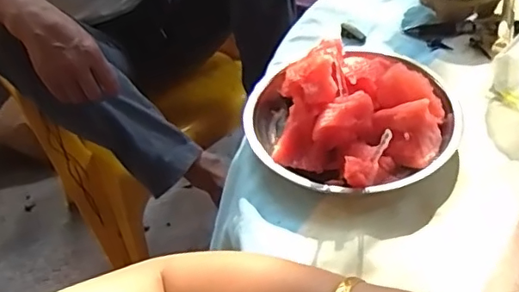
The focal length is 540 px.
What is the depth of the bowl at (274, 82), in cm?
46.3
